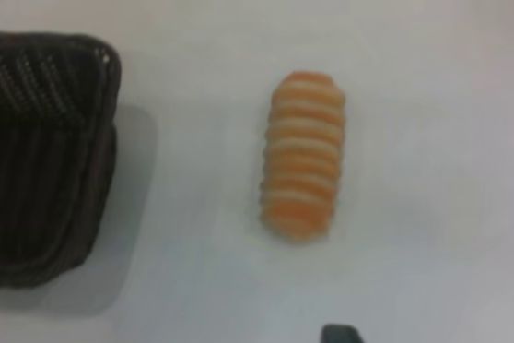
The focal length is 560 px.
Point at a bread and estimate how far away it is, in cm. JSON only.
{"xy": [301, 152], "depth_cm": 42.8}
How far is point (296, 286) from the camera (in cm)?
43.5
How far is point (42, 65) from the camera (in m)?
0.44
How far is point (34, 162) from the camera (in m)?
0.49
